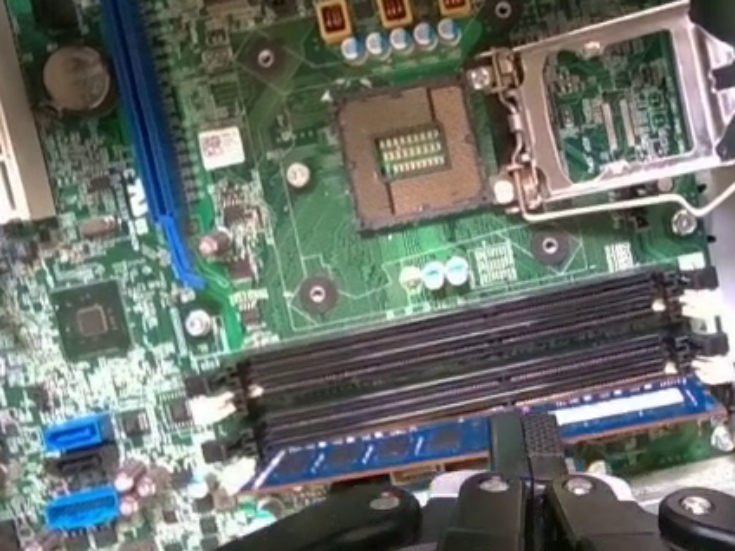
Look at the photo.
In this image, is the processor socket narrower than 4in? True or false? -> true
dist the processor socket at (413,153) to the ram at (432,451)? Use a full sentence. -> The 3D distance between the processor socket and the ram comes to 3.5in.
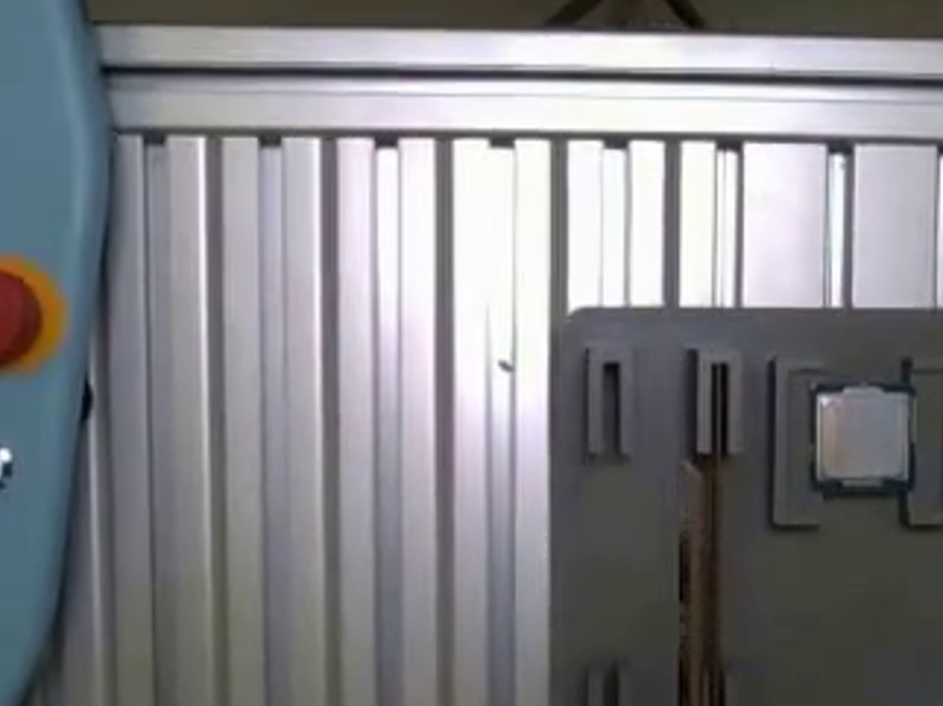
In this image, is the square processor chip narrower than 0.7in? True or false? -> false
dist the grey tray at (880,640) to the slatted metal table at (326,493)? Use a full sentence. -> The 3D distance between the grey tray and the slatted metal table comes to 8.0in.
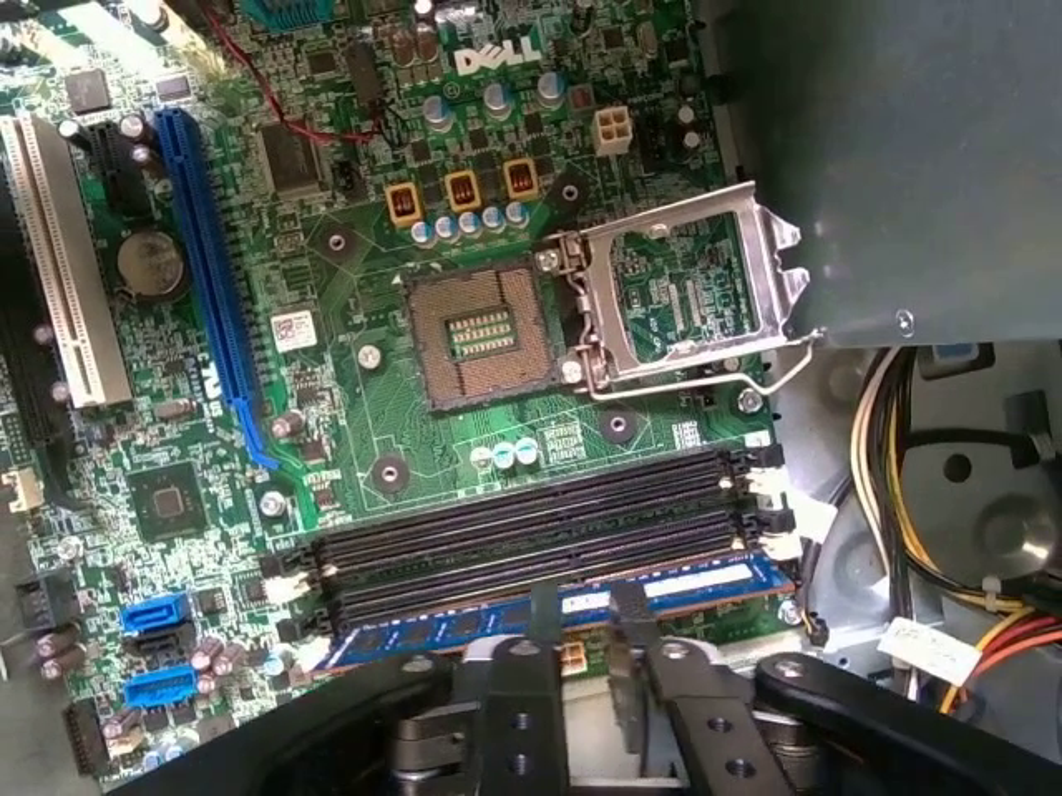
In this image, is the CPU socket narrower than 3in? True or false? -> true
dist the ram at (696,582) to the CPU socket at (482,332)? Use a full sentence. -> The 3D distance between the ram and the CPU socket comes to 3.9in.
